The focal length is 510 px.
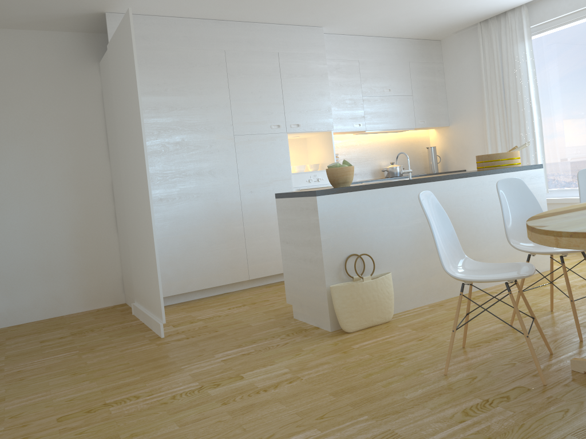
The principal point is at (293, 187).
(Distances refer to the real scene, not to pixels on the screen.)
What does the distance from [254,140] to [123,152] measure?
53.4 inches

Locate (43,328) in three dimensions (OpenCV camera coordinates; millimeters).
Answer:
(-2144, 1210, 4347)

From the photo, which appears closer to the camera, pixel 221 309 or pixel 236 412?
pixel 236 412

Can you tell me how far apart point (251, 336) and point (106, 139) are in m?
2.67

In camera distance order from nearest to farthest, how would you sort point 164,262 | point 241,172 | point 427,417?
point 427,417, point 164,262, point 241,172

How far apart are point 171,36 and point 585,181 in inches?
145

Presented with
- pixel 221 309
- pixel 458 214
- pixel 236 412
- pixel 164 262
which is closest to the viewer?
pixel 236 412

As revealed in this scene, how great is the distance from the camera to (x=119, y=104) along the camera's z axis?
4.25 metres

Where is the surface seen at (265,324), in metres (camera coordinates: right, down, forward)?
(-0.20, 1.01, 3.72)

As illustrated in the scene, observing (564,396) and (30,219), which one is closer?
(564,396)

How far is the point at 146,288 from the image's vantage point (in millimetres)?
4032

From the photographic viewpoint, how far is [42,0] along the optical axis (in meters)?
4.11

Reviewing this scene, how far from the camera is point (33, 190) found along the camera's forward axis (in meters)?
4.70

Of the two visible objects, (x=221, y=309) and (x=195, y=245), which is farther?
(x=195, y=245)

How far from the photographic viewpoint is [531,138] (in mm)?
5680

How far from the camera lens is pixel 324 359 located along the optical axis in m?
2.87

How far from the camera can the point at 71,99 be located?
16.1 feet

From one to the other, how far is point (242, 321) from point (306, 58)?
2.96 meters

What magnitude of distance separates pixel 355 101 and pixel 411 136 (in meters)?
1.32

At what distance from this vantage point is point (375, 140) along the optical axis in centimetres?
665

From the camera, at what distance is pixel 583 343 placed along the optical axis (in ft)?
8.87

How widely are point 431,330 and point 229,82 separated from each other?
3.09 metres

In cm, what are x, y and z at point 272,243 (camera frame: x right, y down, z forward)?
(-21, 58, 520)
